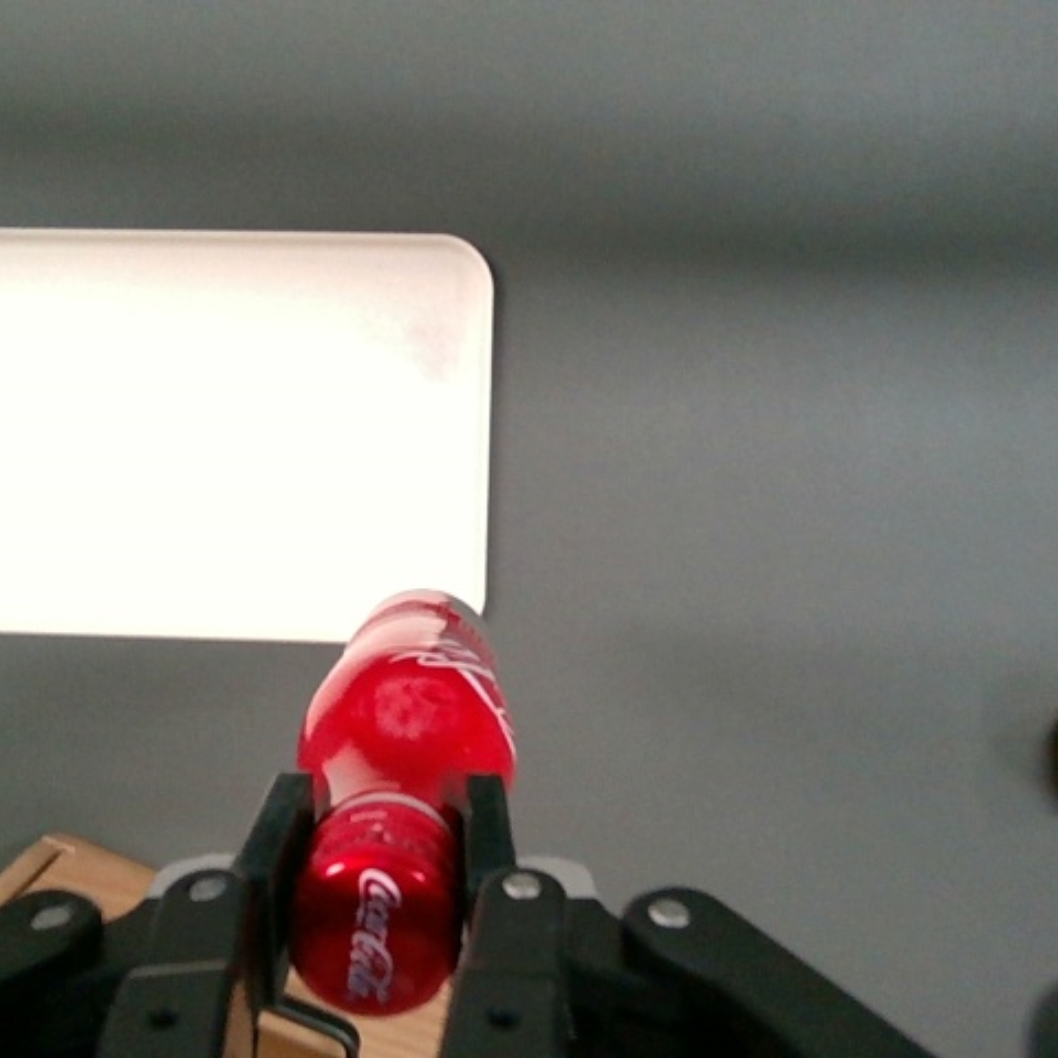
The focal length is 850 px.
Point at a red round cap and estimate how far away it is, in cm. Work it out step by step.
Position in the image: (378, 920)
Endpoints: (294, 904), (459, 904)
Span in pixels = 459 − 294 = 165 px
Real span ≈ 2.4 cm
Distance = focal length × real span / span in pixels = 850 × 2.4 / 165 = 12.4 cm
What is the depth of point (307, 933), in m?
0.123
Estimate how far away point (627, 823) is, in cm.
59.0
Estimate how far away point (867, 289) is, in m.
0.550
